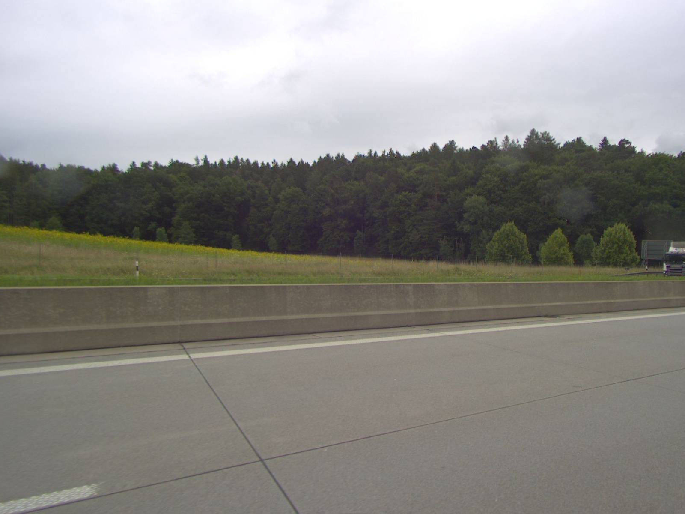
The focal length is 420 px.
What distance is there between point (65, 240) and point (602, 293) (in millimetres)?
43334

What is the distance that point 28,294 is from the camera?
22.0 feet

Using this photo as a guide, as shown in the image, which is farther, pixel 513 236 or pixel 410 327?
pixel 513 236

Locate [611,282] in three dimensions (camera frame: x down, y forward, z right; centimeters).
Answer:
(83, 1415, 922)

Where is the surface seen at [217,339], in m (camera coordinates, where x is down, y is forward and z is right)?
(1.41, 7.50, -2.20)

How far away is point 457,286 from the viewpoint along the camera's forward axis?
10881 mm

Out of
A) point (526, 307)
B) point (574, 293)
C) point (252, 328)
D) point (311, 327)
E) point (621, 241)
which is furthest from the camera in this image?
point (621, 241)

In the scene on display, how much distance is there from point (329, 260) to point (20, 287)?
113 feet

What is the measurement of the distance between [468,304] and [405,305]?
2047mm

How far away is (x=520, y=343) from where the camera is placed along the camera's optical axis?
7.55 meters

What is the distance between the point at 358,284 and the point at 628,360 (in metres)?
5.20

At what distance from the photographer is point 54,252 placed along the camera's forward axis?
1273 inches

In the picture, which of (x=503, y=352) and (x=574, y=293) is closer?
(x=503, y=352)

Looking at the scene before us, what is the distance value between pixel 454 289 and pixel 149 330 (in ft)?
23.3

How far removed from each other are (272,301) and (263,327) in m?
0.52

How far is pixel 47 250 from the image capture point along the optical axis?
3290cm

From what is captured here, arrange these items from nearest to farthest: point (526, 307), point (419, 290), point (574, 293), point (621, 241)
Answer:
point (419, 290)
point (526, 307)
point (574, 293)
point (621, 241)

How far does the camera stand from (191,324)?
7.75m

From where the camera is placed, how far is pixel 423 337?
7912 mm

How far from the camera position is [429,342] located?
746 cm

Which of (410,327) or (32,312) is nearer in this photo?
(32,312)

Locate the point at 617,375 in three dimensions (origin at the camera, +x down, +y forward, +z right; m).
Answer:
(1.50, 5.47, 3.65)

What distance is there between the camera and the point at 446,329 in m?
8.83
